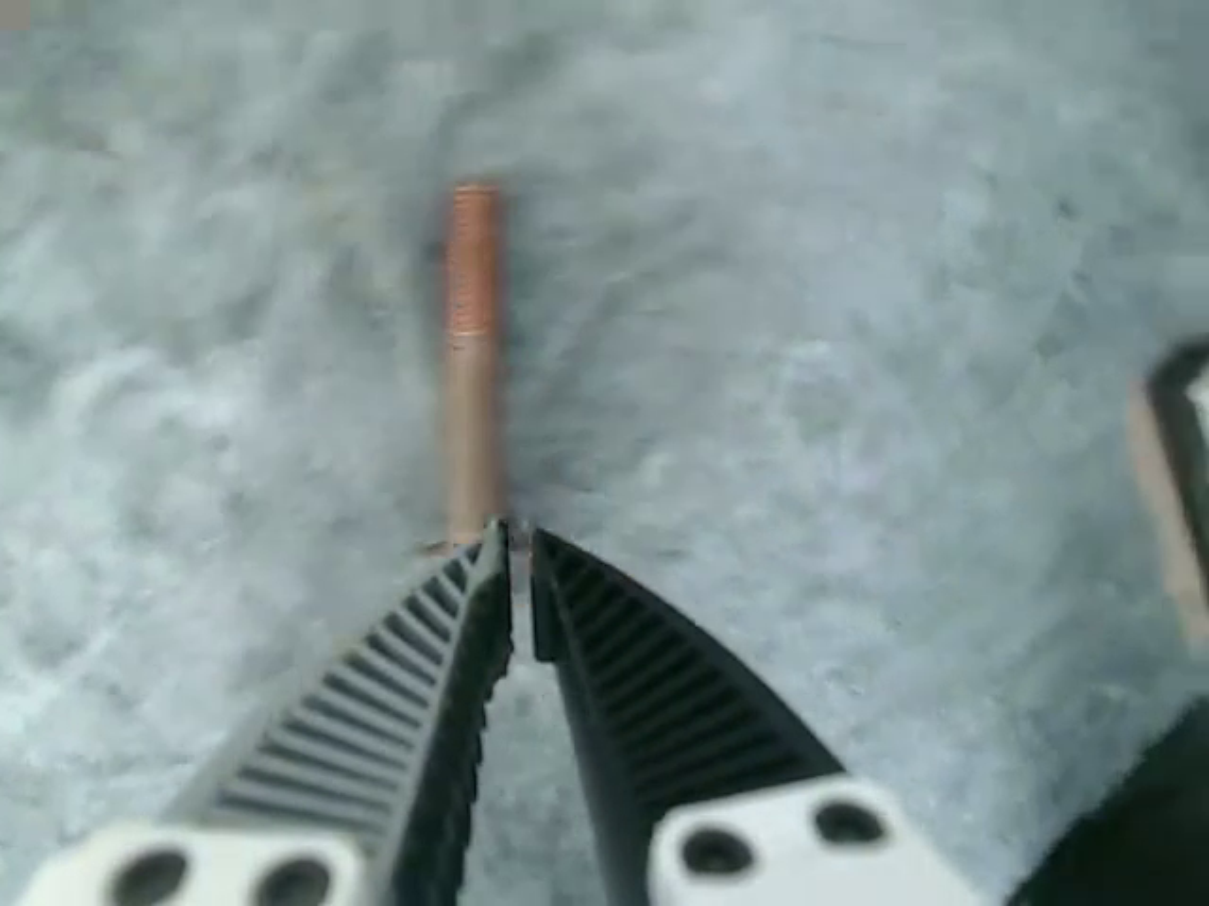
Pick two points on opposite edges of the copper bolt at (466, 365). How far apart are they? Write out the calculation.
Real span ≈ 1.0 cm
Edges: (444, 366), (501, 365)
Span in the image = √((501 − 444)² + (366 − 365)²) = 57 px
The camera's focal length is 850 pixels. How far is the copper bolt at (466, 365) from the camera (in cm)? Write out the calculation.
Depth = focal length × real span / span in the image = 850 × 1.0 / 57 = 14.9 cm
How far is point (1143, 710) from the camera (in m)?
0.16
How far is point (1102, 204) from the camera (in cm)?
14.4
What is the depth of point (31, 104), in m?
0.15
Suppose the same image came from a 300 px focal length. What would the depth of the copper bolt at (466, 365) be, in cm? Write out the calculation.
Depth = focal length × real span / span in the image = 300 × 1.0 / 57 = 5.3 cm
